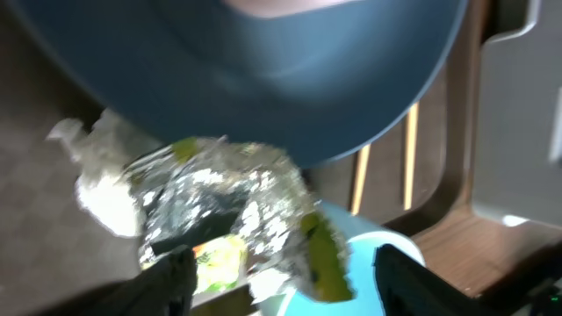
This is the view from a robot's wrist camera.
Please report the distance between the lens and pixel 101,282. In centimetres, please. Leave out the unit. 15.5
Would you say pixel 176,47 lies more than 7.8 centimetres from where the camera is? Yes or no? Yes.
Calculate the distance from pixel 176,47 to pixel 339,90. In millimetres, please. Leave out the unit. 89
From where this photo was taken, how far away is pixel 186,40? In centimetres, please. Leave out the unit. 14.1
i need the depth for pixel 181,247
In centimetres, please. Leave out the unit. 9.2
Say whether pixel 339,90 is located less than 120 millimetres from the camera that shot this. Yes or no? No.
